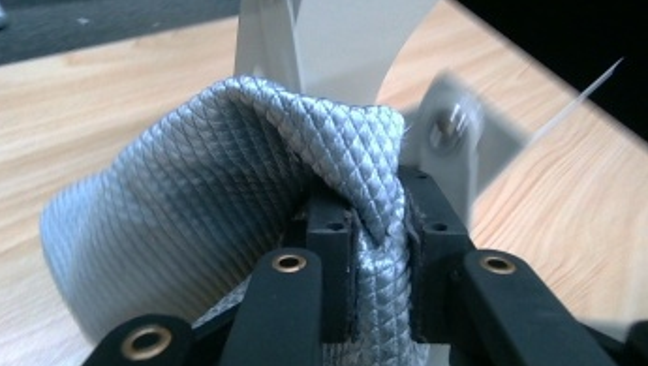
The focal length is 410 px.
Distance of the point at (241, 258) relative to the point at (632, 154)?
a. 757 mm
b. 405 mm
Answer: b
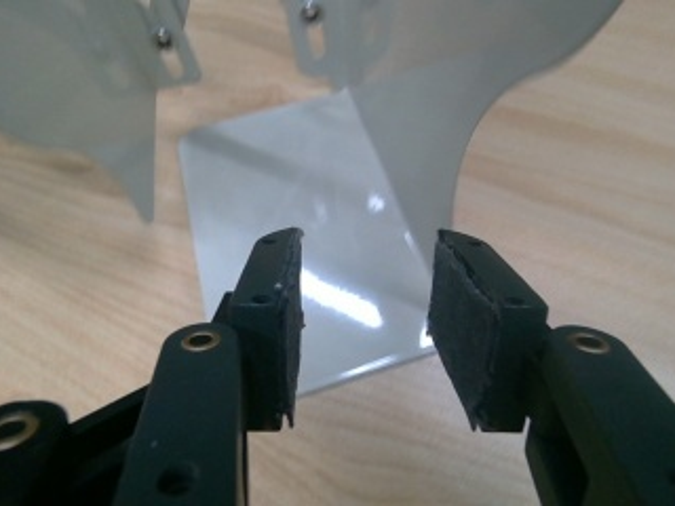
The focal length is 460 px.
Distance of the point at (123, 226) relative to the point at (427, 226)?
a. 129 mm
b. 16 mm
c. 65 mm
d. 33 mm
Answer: a
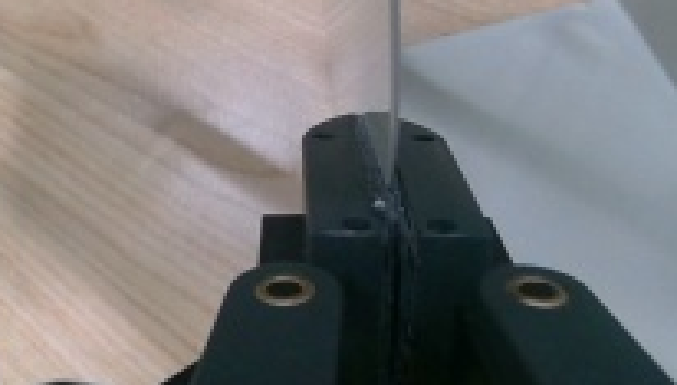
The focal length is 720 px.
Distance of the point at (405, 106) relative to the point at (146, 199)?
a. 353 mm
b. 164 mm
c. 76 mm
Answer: c
